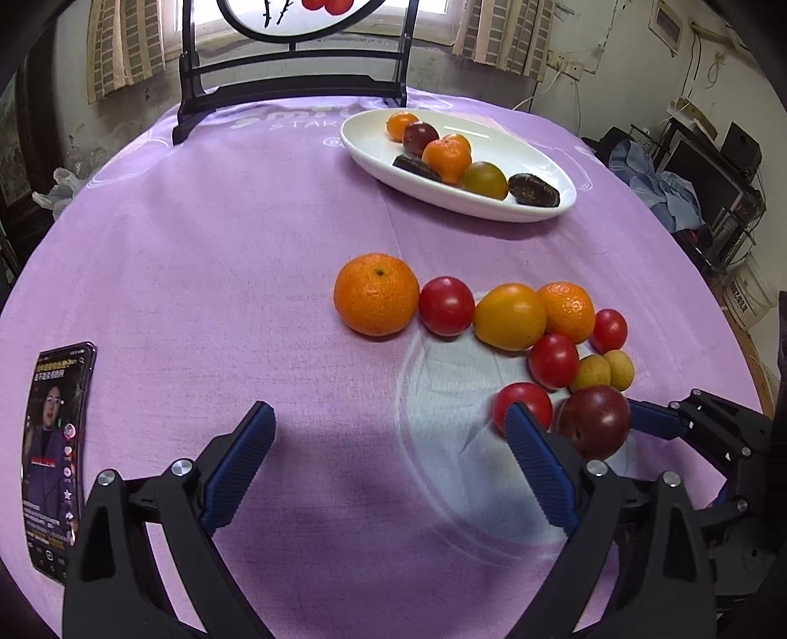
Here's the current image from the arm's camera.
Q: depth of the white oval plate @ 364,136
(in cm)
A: Around 28.0cm.
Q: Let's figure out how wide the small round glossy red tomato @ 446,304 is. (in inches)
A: About 1.2in, judging by the image.
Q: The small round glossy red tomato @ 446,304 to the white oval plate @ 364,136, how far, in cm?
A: It's about 23.8cm.
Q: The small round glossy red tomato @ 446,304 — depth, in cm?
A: It's roughly 15.1cm from the lens.
